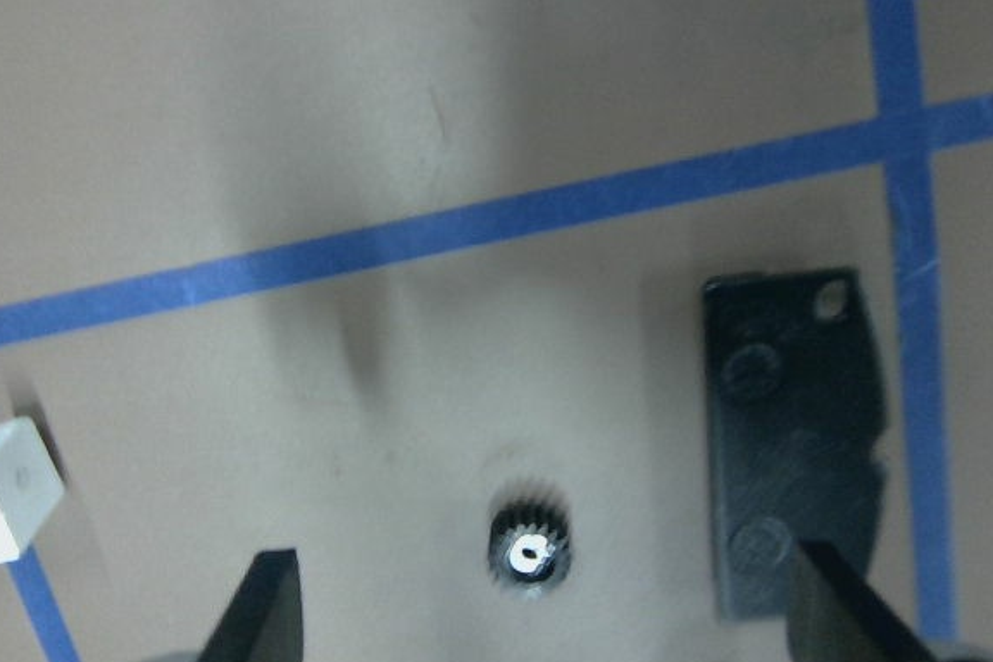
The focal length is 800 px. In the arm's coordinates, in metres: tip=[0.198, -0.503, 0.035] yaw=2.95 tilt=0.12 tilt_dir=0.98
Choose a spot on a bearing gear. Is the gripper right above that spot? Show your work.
Bearing gear: pixel (530, 552)
Spot straight below the gripper: (535, 460)
Error right in the picture ≈ -0.002 m
Error up in the picture ≈ -0.024 m
Picture right, in the arm's axes = (cos(yaw), sin(yaw)) = (cos(2.95), sin(2.95)) = (-0.982, 0.190)
Picture up, in the arm's axes = (-sin(yaw), cos(yaw)) = (-0.190, -0.982)
Move = error right × picture right + error up × picture up = -0.002 × (-0.982, 0.190) + (-0.024) × (-0.190, -0.982) = (0.007, 0.023) m
Target = tip + move = (0.198, -0.503) + (0.007, 0.023) = (0.205, -0.480) m
Distance to move = √(0.007² + 0.023²) = 0.024 m
Lined up (within 0.02 m)? 0.024 ≥ 0.02, so no
